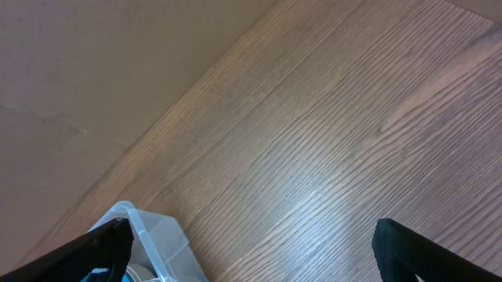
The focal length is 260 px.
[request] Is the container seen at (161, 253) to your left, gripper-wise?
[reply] Yes.
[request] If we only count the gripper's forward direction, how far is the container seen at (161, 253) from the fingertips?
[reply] 205 millimeters.
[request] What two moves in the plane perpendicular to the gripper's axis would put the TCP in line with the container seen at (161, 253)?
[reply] Left: 134 millimeters and down: 245 millimeters.
